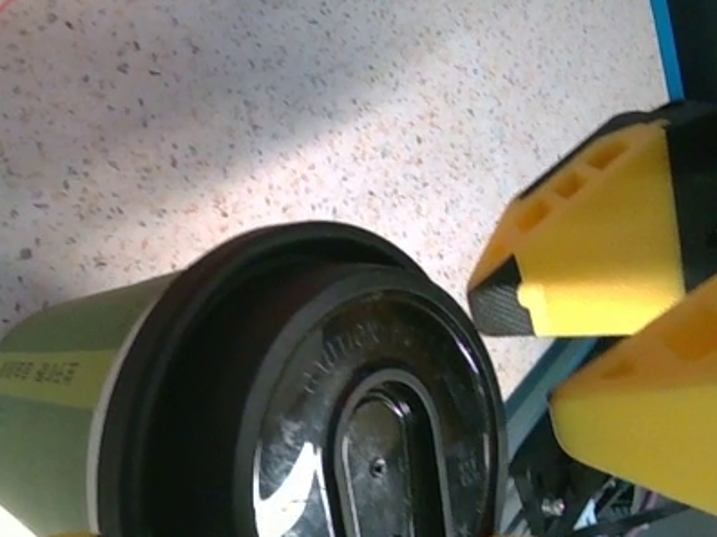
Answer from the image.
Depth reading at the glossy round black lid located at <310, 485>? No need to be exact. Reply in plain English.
From the lens, the glossy round black lid located at <310, 485> is about 11cm away.
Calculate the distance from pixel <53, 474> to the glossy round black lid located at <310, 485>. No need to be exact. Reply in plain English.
Measured point to point, pixel <53, 474> and the glossy round black lid located at <310, 485> are 5cm apart.
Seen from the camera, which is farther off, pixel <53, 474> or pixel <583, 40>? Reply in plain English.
Measured from the camera, the farther of pixel <53, 474> and pixel <583, 40> is pixel <583, 40>.
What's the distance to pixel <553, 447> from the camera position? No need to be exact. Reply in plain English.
As far as I can tell, pixel <553, 447> is 42cm from the camera.
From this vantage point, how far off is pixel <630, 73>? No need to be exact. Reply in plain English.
The scene depth at pixel <630, 73> is 55cm.
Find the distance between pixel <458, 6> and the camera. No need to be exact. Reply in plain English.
Pixel <458, 6> lies at roughly 38cm from the camera.
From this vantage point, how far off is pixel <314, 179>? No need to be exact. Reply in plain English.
The camera sees pixel <314, 179> at a depth of 29cm.
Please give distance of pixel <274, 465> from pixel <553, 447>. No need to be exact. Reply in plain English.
The actual distance between pixel <274, 465> and pixel <553, 447> is close to 35cm.
